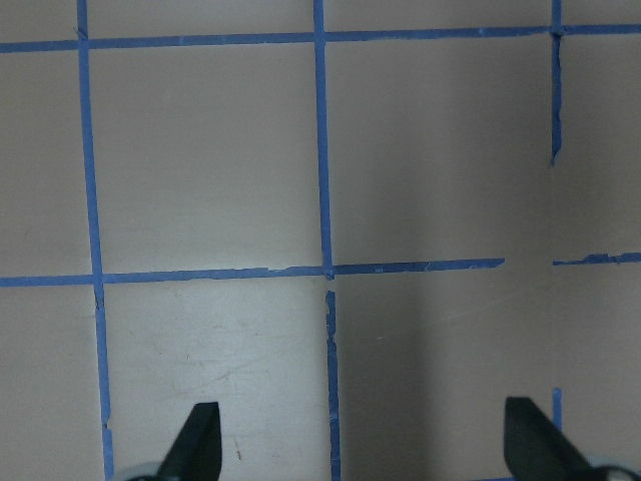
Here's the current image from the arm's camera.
<question>Say whether the spot at (382,426) is located less than 40 cm from the camera that shot this. Reply YES or NO.</question>
<answer>NO</answer>
<question>Say whether the spot at (417,406) is located less than 82 cm from the camera that shot this. Reply YES or NO.</question>
<answer>YES</answer>
<question>Say whether the spot at (444,406) is located less than 100 cm from the camera that shot this. Reply YES or NO.</question>
<answer>YES</answer>
<question>Say whether the spot at (229,92) is located less than 74 cm from the camera that shot this. Reply YES or NO.</question>
<answer>YES</answer>
<question>Say whether the spot at (130,212) is located less than 21 cm from the camera that shot this. Reply YES or NO.</question>
<answer>NO</answer>
<question>Say whether the spot at (518,292) is located less than 90 cm from the camera that shot this. Reply YES or NO.</question>
<answer>YES</answer>
